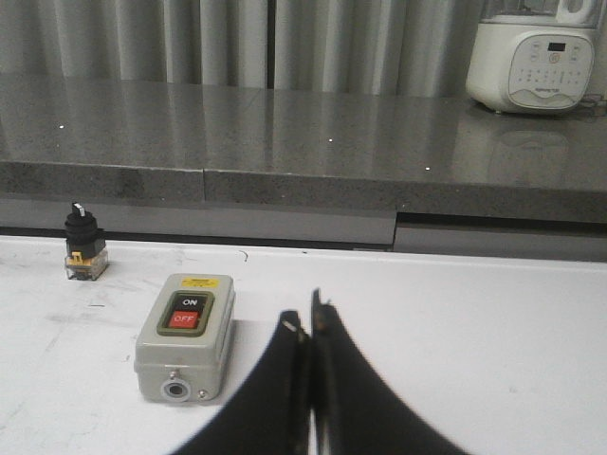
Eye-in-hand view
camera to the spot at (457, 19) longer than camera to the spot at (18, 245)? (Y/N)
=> Y
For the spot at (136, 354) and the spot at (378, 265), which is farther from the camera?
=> the spot at (378, 265)
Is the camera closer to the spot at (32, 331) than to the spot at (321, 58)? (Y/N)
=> Y
